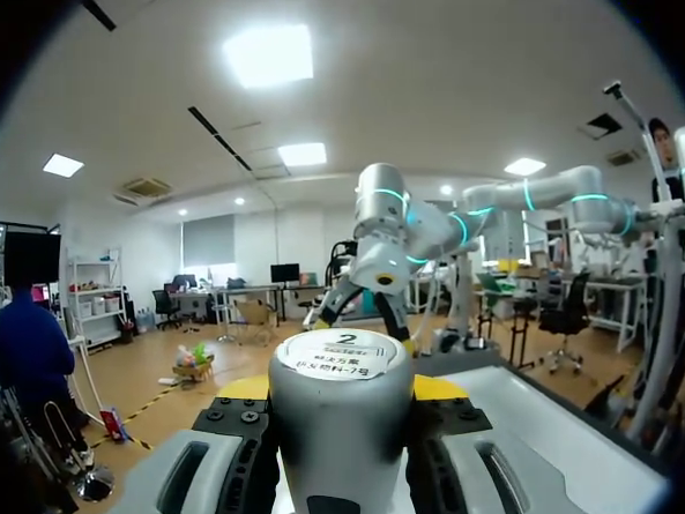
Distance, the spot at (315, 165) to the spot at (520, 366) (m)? 3.70
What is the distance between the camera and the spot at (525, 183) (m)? 0.55
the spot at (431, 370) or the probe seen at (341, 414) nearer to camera probe seen at (341, 414)
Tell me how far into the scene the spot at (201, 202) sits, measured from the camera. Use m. 4.07
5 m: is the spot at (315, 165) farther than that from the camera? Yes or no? no
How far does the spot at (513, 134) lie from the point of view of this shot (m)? 2.30
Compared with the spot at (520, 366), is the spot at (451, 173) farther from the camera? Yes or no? yes
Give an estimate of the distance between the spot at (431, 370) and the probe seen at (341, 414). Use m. 0.67
